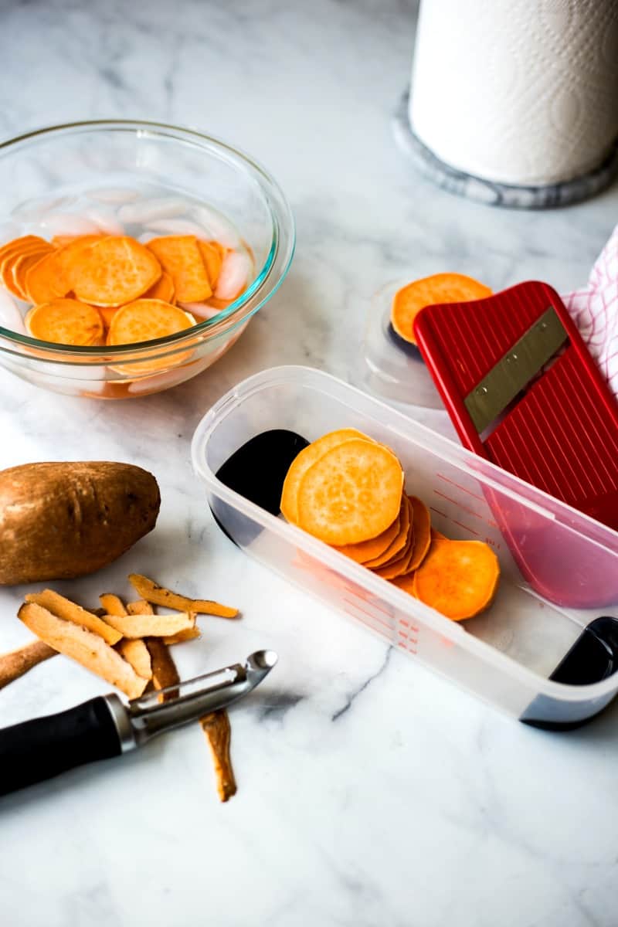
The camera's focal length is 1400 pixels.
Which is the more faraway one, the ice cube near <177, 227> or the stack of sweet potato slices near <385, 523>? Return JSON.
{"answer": "ice cube"}
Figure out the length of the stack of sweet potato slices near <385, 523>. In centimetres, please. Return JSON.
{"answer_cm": 12.2}
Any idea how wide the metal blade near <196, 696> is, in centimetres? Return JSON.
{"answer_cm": 1.8}
